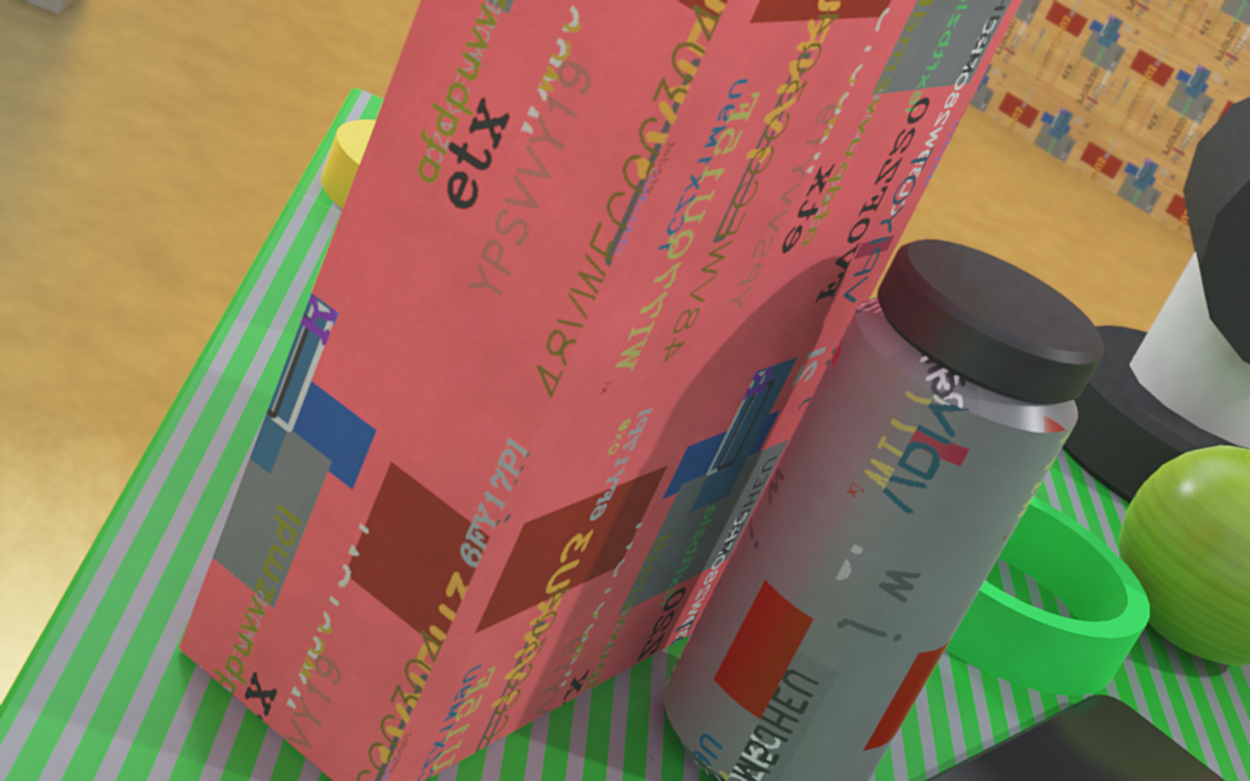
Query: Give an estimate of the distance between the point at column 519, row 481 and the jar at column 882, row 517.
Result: ~4.1 in
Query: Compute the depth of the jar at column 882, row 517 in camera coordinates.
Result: ~19.1 in
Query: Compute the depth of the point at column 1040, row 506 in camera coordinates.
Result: ~27.9 in
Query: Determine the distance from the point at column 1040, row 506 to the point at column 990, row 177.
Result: ~118.1 in
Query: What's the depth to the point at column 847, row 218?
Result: ~19.5 in
